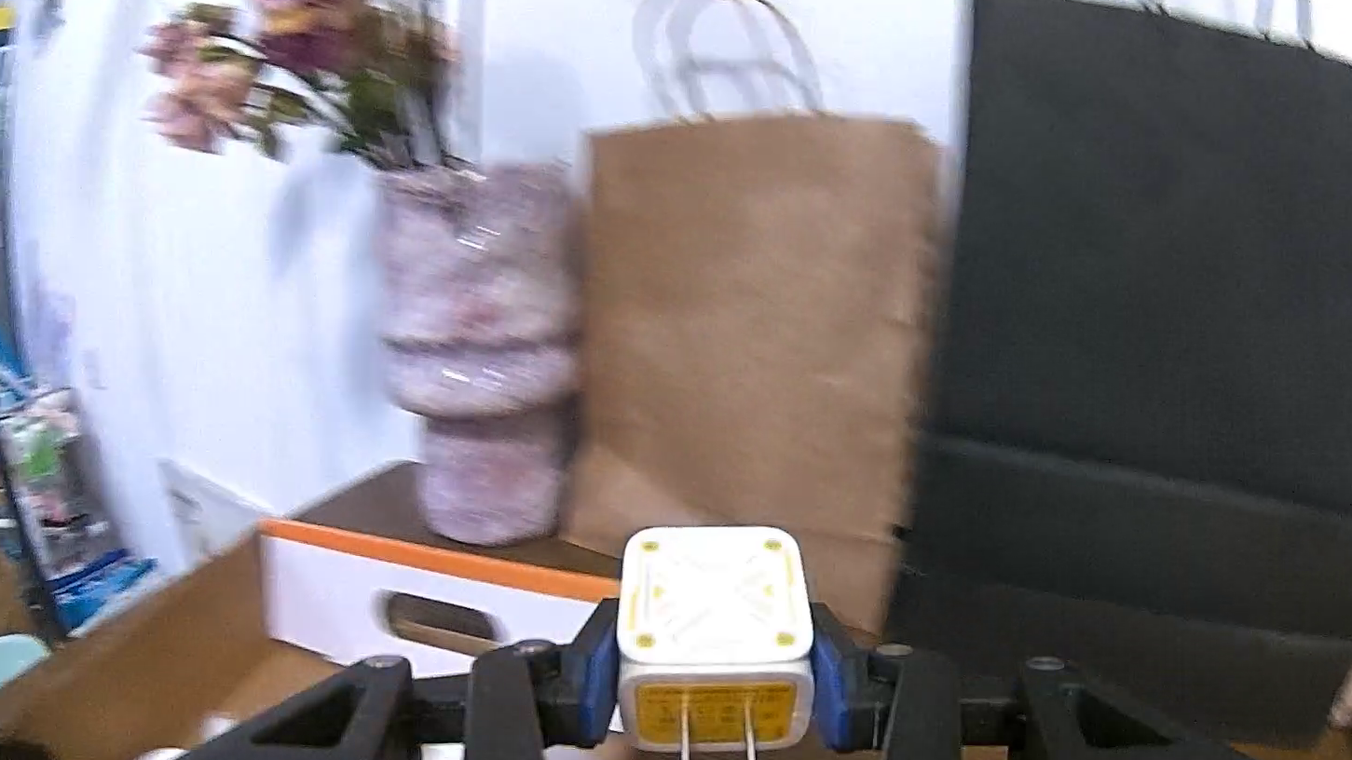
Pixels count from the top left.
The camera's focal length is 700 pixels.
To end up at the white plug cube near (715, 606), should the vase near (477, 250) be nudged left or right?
right
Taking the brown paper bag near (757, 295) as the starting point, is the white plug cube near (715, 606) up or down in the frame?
down
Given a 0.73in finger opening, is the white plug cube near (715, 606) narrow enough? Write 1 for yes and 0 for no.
0
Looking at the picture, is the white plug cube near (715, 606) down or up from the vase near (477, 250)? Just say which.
down
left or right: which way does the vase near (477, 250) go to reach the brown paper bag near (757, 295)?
right
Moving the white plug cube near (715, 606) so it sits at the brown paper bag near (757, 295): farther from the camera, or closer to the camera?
farther
